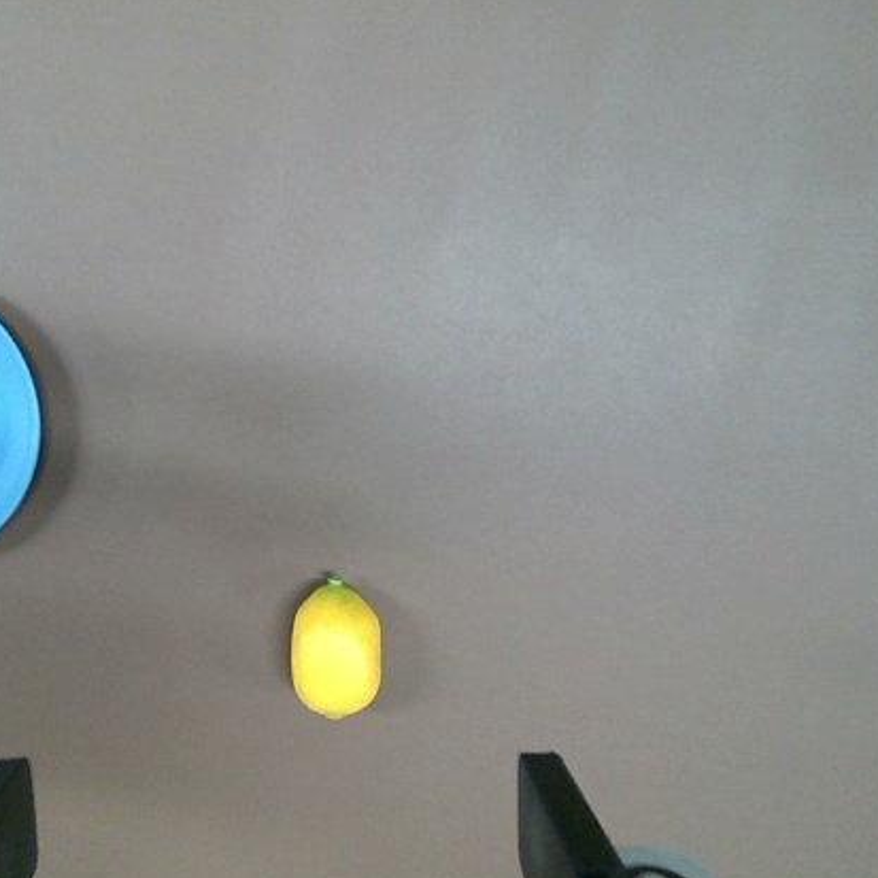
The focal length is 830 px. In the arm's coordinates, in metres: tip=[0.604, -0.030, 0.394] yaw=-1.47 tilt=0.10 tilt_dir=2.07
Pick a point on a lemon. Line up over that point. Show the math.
Lemon: at (334, 645)
Going straight down, the gripper lands at: (365, 465)
Gap right in the image ≈ -0.016 m
Gap up in the image ≈ -0.101 m
Image right, in the arm's axes = (cos(yaw), sin(yaw)) = (cos(-1.47), sin(-1.47)) = (0.101, -0.995)
Image up, in the arm's axes = (-sin(yaw), cos(yaw)) = (0.995, 0.101)
Move = gap right × image right + gap up × image up = -0.016 × (0.101, -0.995) + (-0.101) × (0.995, 0.101) = (-0.102, 0.006) m
New position = tip + move = (0.604, -0.030) + (-0.102, 0.006) = (0.502, -0.024) m
Length of the move = √((-0.102)² + 0.006²) = 0.102 m
Already lined up (within 0.02 m)? 0.102 ≥ 0.02, so no
